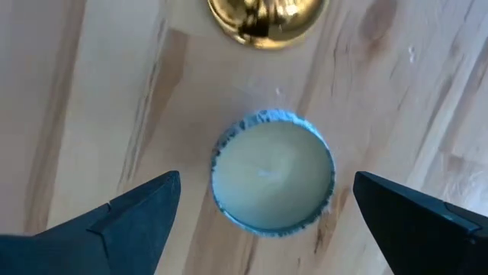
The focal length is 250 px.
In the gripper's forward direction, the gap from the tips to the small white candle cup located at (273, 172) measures 0.014m.
